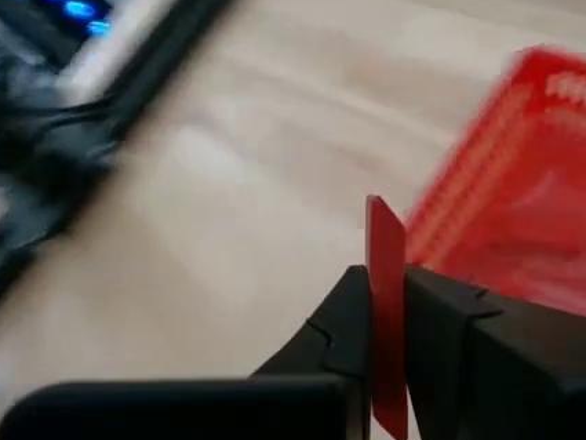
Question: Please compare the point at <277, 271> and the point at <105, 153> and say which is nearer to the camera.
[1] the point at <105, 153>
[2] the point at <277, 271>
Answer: 2

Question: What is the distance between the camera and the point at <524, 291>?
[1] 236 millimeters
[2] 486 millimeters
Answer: 1

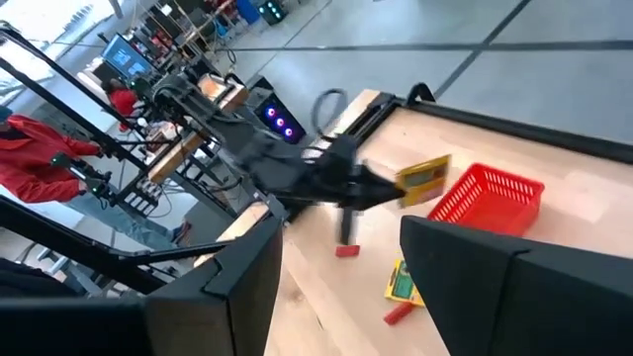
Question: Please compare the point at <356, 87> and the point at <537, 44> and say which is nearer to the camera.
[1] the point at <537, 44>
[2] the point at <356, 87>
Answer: 1

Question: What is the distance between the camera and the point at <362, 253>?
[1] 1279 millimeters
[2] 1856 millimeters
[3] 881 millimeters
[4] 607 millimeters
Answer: 4

